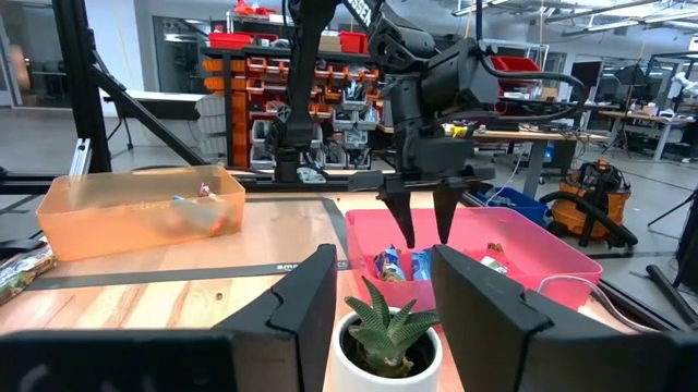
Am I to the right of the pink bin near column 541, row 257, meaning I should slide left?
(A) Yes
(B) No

B

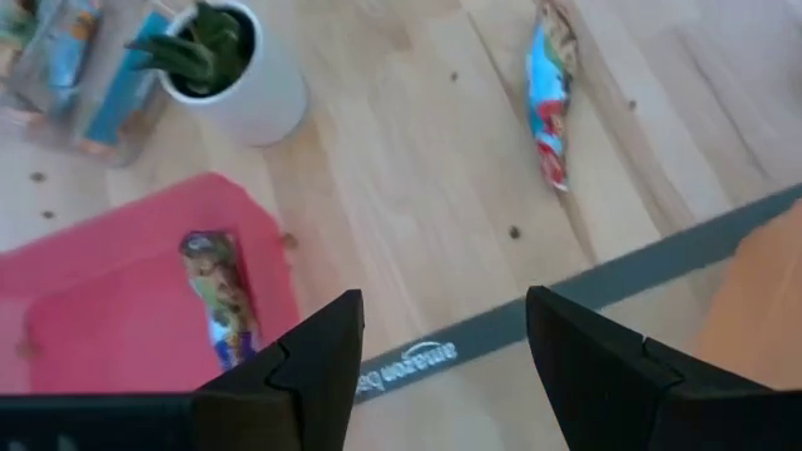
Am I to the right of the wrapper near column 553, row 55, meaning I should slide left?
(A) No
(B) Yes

A

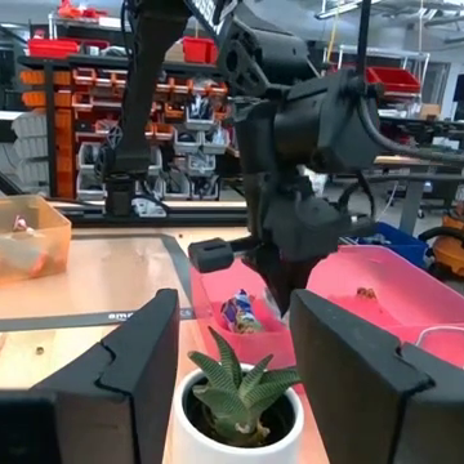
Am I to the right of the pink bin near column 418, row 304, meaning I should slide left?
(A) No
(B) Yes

A

